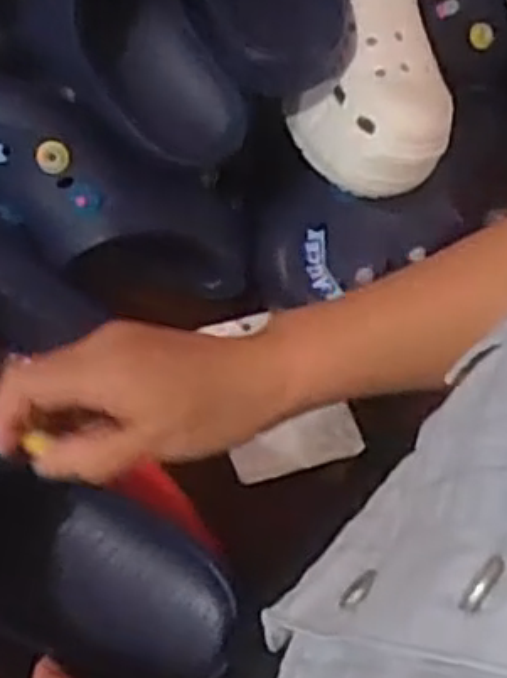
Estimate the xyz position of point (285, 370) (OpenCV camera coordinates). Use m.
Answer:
(0.014, 0.014, 0.452)

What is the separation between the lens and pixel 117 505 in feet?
1.753

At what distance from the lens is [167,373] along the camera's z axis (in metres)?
0.447

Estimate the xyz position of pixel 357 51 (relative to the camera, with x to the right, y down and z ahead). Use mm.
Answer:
(77, -213, 740)

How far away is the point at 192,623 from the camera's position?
506mm

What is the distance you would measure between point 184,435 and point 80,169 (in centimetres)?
36.5

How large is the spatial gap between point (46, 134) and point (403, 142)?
0.270m

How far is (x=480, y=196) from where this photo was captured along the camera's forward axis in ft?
3.276

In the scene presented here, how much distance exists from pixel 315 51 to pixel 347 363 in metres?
0.359

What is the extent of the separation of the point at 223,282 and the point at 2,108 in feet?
0.769

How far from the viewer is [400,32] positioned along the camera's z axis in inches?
29.48

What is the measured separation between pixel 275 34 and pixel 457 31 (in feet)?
0.921

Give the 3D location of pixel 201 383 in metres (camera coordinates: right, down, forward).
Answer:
(-0.024, 0.020, 0.448)

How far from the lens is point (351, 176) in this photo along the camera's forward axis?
753 millimetres

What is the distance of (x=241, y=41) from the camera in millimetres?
701

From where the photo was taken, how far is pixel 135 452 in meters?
0.446

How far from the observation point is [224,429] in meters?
0.450
